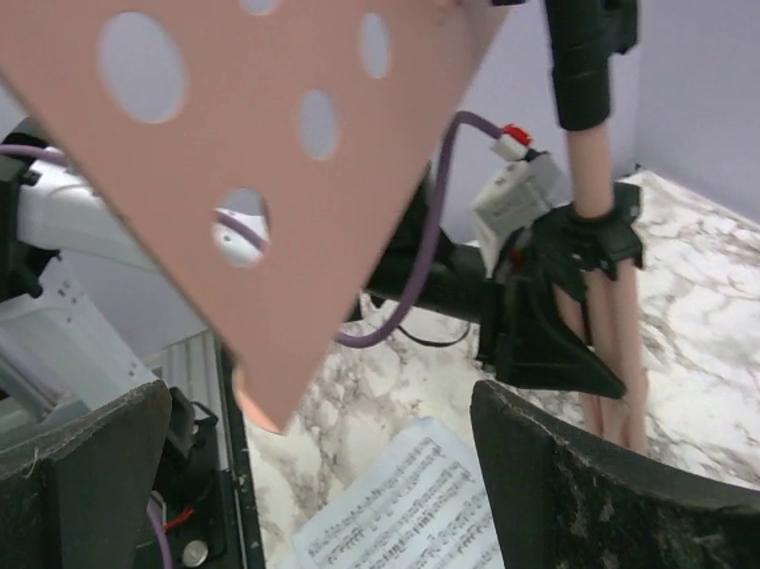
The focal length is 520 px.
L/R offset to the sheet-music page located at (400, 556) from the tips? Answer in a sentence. The left/right displacement of the sheet-music page located at (400, 556) relative to the tool tip is 6.7 cm to the right.
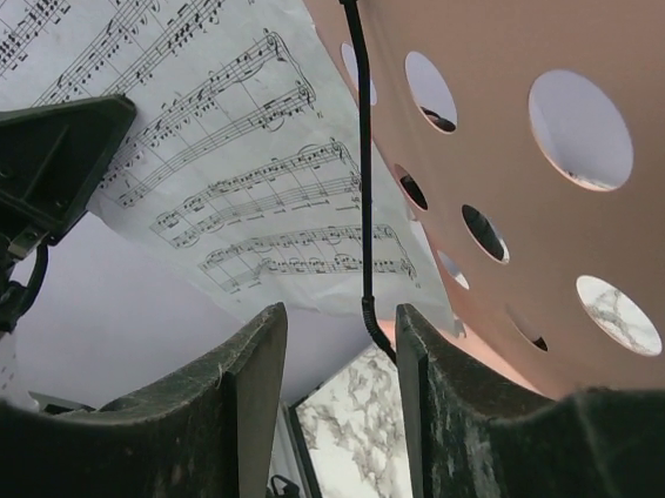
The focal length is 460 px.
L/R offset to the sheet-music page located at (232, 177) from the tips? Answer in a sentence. The left/right displacement of the sheet-music page located at (232, 177) relative to the tool tip is 5.9 cm to the left.
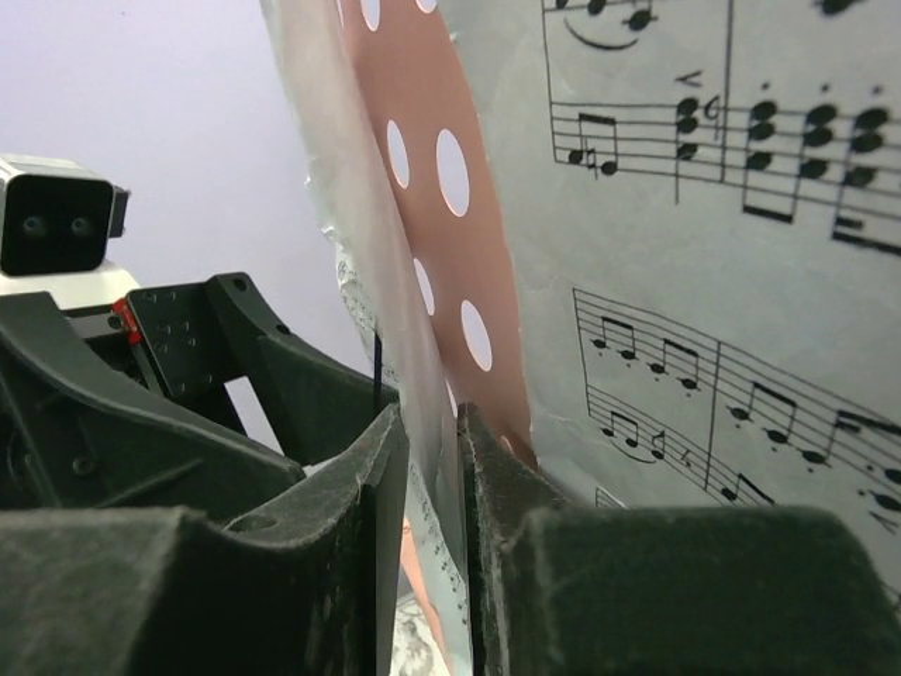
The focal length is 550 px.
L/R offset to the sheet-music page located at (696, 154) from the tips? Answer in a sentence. The left/right displacement of the sheet-music page located at (696, 154) relative to the tool tip is 2.9 cm to the right.
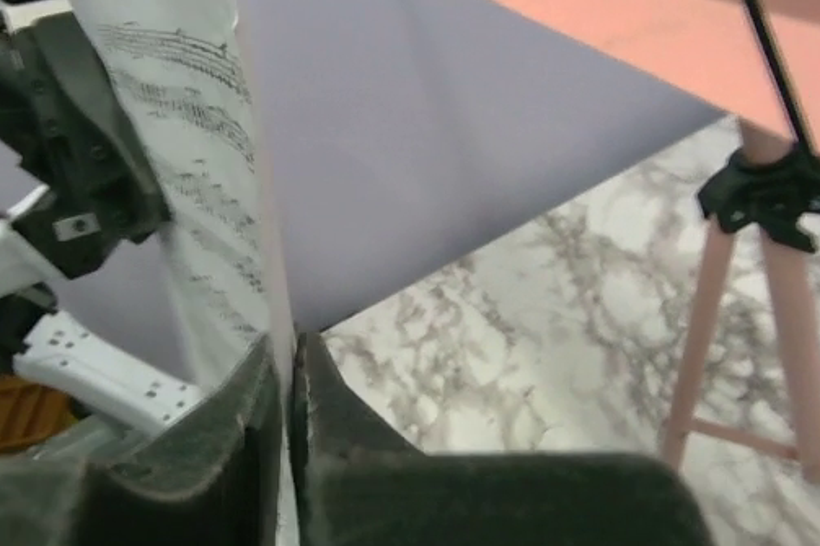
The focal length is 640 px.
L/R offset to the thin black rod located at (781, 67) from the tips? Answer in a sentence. The left/right displacement of the thin black rod located at (781, 67) relative to the tool tip is 10.8 cm to the right.
